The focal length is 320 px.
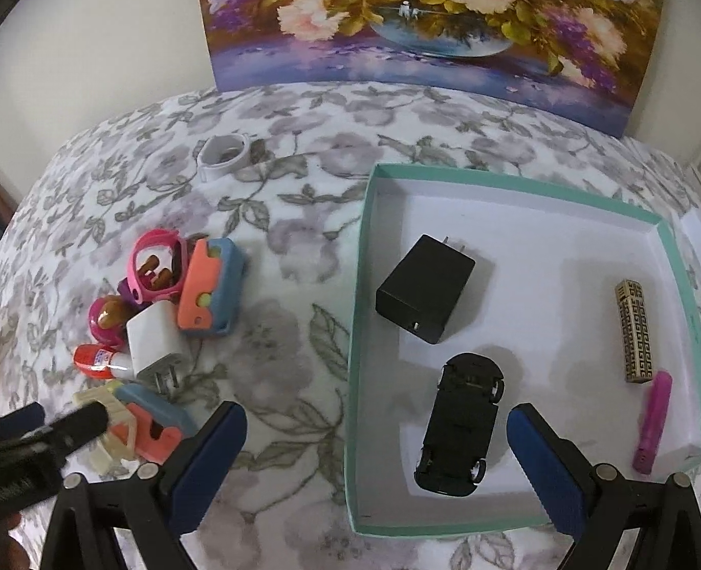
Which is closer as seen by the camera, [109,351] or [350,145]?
[109,351]

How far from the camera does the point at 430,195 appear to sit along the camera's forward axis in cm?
23.5

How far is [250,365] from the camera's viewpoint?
0.188 m

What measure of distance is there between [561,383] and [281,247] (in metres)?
0.216

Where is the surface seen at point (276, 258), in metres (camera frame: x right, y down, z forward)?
(-0.054, -0.019, 0.223)

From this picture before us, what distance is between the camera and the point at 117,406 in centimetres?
14.9

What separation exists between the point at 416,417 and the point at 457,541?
8.2cm

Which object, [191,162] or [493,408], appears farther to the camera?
[191,162]

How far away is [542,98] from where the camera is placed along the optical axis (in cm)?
30.0

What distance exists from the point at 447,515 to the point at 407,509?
2.4 centimetres

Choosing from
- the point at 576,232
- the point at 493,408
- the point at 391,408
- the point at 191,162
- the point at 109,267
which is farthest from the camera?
the point at 191,162

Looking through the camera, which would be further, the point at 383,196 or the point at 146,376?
the point at 383,196

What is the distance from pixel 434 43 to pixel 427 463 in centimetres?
41.2

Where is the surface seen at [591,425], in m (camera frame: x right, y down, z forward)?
(0.157, 0.089, 0.146)

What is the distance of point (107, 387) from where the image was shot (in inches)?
6.76

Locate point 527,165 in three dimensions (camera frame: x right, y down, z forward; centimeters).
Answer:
(16.9, -12.1, 25.7)

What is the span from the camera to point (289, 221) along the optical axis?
23.8 cm

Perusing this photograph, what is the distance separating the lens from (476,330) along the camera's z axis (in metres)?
0.184

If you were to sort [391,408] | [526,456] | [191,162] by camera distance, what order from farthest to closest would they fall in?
[191,162] → [391,408] → [526,456]

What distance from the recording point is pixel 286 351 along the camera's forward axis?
190 millimetres

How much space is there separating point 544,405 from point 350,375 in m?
0.123

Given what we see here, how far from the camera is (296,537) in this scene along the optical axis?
136 mm

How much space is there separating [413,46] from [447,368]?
14.31 inches
